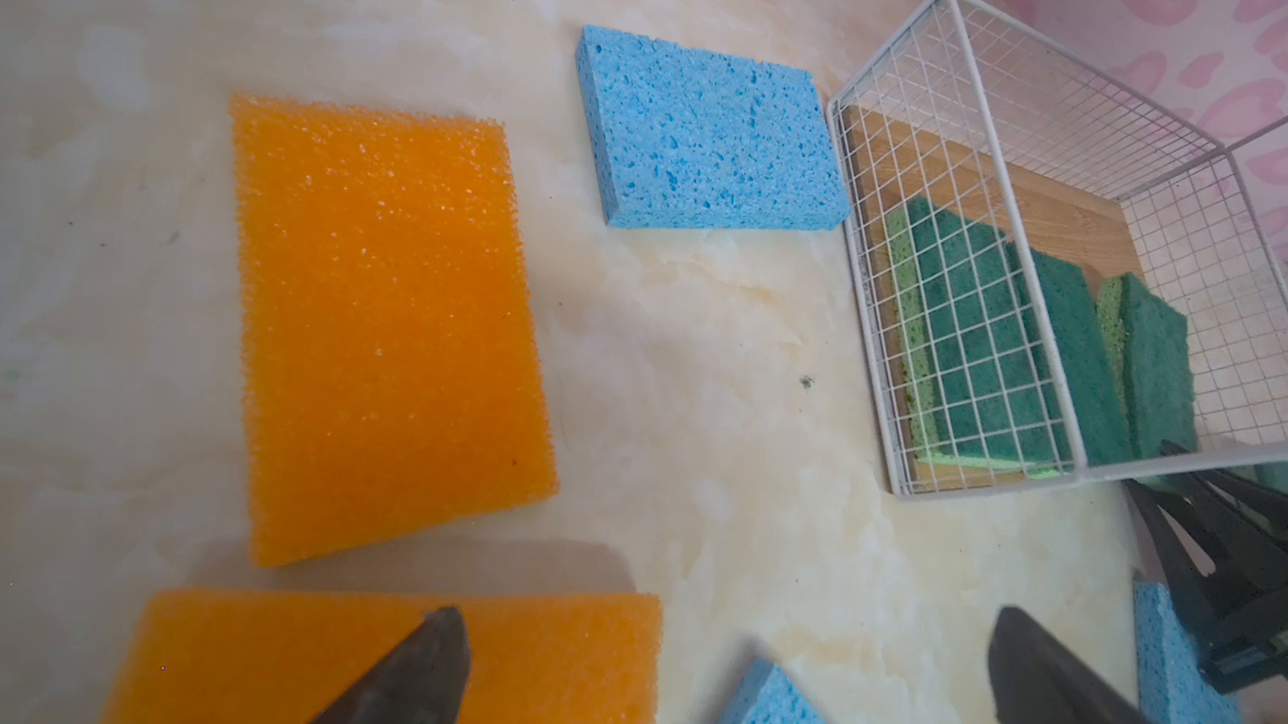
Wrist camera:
Q: If the orange sponge at column 396, row 421 started tipping sideways toward the blue sponge at column 713, row 152, which side of the orange sponge at column 396, row 421, left or right as the camera sees it, would need a brace?
A: right
Q: To touch the orange sponge at column 396, row 421, would the camera have to travel farther than the blue sponge at column 713, row 152 is from it?
A: no
Q: Would sliding the blue sponge at column 713, row 152 a little rightward in the image bring it nearer to the orange sponge at column 396, row 421?
A: no
Q: Turning the photo upside down by spinning it 180 degrees, on which side would the green sponge at column 1143, row 327 appear, right or left?
A: left
